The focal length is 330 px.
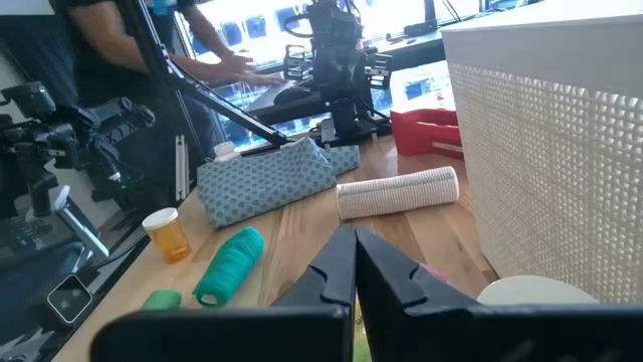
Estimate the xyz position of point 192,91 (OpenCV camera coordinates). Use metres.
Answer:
(-0.291, -0.197, 0.704)

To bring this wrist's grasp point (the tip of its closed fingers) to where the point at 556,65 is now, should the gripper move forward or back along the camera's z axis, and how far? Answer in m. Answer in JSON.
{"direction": "forward", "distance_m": 0.032}

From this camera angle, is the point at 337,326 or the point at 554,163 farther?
the point at 554,163

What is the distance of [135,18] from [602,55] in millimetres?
750

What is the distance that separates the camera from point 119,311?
0.39m

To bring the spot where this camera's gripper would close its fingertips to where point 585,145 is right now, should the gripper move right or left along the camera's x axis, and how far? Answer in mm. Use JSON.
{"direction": "right", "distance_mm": 101}

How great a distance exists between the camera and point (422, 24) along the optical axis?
4.389 feet

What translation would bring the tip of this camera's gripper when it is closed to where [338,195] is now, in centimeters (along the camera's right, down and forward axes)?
(0.5, 0.0, 33.4)

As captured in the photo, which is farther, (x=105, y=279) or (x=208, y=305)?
(x=105, y=279)

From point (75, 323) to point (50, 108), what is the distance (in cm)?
33.5

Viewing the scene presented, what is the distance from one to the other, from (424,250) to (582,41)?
27.0 cm

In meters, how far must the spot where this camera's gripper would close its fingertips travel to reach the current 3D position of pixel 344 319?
0.07

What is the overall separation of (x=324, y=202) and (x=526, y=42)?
0.39 m

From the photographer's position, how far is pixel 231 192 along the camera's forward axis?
530 millimetres

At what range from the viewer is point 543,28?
0.14 meters

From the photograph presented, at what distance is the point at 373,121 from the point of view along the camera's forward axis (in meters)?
0.77

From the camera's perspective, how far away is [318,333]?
35mm

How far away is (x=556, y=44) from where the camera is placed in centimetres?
13.7

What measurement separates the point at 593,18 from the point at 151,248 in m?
0.57

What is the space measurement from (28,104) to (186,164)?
292 millimetres

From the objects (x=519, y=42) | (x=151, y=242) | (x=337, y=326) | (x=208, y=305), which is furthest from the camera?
(x=151, y=242)

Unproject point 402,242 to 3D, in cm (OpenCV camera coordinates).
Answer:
(8.9, 7.1, 38.2)

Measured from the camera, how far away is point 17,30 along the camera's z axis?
2366 mm

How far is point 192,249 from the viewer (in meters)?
0.48

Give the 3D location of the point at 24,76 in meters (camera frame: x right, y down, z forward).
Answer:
(-2.300, -0.798, 2.456)

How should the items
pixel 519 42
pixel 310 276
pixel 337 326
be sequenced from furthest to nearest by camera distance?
pixel 519 42
pixel 310 276
pixel 337 326
